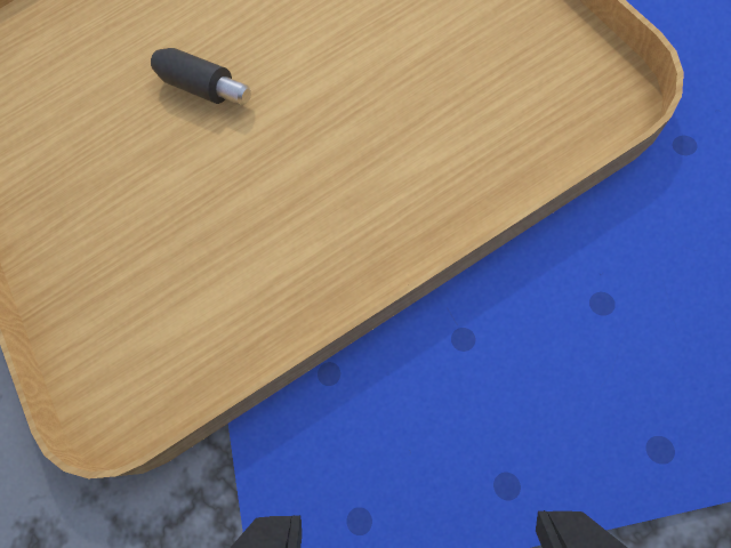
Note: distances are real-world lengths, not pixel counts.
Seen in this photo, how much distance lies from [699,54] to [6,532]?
32.8 centimetres

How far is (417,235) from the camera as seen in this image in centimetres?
20.4

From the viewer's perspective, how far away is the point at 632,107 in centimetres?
20.7

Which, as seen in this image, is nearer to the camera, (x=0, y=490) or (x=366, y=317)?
(x=366, y=317)

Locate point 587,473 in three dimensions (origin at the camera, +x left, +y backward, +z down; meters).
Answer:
(-0.073, -0.173, 0.065)

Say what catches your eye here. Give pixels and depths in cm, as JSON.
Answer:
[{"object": "plug", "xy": [198, 77], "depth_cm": 22.4}, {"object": "tray", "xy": [278, 190], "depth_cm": 21.9}]

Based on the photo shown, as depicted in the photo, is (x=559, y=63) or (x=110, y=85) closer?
(x=559, y=63)

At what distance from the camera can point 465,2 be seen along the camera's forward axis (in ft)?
0.767

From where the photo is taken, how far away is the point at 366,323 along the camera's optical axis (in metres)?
0.186

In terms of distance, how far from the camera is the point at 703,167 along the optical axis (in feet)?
0.652

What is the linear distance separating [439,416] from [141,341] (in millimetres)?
118

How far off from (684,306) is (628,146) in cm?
6.0

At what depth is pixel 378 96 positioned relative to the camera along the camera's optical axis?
226mm

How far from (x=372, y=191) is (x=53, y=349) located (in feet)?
0.471

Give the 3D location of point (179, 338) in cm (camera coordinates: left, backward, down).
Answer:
(7.2, -20.5, 2.5)

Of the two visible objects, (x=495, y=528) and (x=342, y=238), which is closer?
(x=495, y=528)

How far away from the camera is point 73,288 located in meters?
0.219

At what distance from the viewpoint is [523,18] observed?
0.227 m
